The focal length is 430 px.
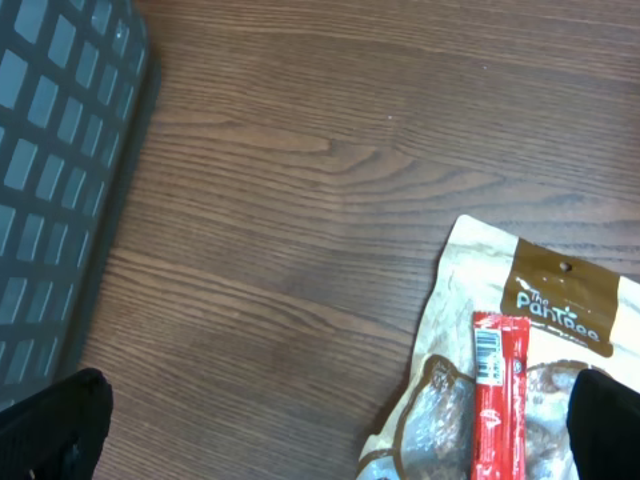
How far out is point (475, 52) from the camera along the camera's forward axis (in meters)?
0.331

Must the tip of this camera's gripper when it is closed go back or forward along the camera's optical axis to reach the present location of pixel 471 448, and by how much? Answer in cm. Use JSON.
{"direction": "forward", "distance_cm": 16.2}

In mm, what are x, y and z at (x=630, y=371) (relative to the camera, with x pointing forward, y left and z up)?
(260, -193, -82)

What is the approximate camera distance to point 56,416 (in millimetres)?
78

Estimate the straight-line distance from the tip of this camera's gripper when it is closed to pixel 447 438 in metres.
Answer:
0.204

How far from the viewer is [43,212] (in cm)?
25.6

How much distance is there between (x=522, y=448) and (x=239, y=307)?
205 mm

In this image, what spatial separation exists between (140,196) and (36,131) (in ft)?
0.389

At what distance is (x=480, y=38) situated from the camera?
333 mm

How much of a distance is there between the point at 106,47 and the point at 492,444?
13.44 inches

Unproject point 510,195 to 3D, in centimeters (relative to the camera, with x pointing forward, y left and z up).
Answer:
(30.5, -13.7, 3.2)

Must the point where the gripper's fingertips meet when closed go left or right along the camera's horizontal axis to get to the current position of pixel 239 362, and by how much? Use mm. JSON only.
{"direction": "left", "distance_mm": 60}

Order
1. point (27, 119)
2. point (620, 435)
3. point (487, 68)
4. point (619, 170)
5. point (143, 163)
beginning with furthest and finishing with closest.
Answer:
point (143, 163), point (487, 68), point (619, 170), point (27, 119), point (620, 435)

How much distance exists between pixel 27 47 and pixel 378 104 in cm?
22.4

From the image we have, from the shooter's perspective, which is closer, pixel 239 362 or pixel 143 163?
pixel 239 362

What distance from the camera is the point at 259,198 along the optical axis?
33.7 cm

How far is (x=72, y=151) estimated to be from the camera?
0.270m

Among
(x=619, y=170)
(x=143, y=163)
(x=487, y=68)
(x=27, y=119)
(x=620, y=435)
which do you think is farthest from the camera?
(x=143, y=163)

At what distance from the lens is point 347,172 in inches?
12.97

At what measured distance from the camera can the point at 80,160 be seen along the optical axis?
279 millimetres

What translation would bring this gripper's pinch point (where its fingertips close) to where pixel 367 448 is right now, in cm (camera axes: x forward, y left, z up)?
(17.6, -2.8, -9.8)

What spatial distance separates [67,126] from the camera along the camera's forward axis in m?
0.261

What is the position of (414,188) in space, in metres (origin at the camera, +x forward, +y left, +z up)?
(0.318, -0.070, 0.038)

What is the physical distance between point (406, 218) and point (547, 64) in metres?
0.160

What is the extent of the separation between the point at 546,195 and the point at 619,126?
75 mm

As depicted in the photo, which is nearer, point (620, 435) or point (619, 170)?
point (620, 435)

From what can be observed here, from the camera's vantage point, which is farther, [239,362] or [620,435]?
[239,362]
